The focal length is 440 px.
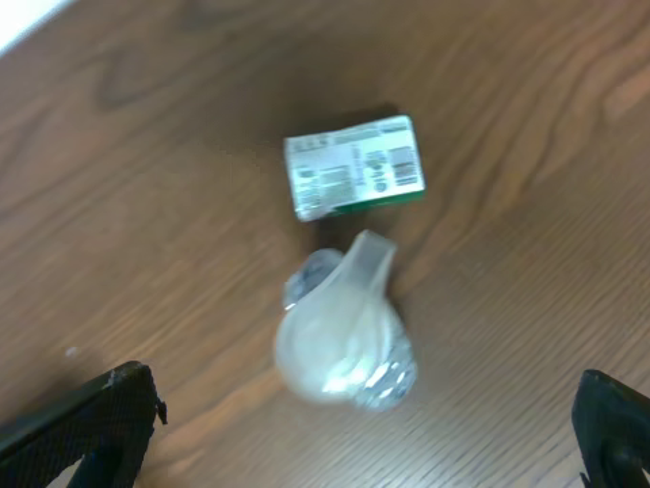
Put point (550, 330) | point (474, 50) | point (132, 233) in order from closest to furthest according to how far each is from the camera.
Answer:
point (550, 330)
point (474, 50)
point (132, 233)

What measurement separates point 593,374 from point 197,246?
285 mm

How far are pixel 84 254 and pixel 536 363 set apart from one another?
1.095ft

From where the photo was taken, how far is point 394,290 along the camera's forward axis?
30.4cm

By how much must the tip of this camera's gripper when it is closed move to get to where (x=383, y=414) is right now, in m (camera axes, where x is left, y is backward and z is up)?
(-0.033, -0.201, -0.081)

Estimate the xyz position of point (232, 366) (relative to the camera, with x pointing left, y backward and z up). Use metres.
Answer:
(0.064, -0.314, -0.086)

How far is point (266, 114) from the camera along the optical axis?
1.094ft

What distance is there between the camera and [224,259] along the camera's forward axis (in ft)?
1.064

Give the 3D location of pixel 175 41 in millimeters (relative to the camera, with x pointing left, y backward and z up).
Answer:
(116, -351, 159)

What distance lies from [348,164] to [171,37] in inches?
7.32

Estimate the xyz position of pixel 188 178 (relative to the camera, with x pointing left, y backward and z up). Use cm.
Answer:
(10.0, -33.6, 4.9)

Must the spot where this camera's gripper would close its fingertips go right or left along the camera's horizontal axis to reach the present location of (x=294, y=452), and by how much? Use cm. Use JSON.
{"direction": "left", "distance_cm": 2.7}

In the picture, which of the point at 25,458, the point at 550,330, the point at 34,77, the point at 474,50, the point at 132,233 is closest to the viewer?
the point at 25,458

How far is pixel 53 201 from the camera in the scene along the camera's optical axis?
350mm

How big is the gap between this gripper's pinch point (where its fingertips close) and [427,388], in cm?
21.7

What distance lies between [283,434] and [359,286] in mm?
195

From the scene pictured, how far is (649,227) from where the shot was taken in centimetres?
28.3

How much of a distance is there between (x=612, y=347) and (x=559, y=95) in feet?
0.589

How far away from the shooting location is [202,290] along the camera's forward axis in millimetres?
324

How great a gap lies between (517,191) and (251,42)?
0.754 ft

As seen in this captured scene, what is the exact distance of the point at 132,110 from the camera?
0.349m

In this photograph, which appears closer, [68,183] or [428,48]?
[428,48]

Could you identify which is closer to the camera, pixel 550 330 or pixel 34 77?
pixel 550 330

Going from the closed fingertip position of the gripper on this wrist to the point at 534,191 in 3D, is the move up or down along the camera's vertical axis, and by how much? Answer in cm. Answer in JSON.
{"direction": "up", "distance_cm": 7.1}

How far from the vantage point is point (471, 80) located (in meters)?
0.313

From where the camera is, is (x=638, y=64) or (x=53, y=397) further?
(x=53, y=397)

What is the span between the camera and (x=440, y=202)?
306 mm
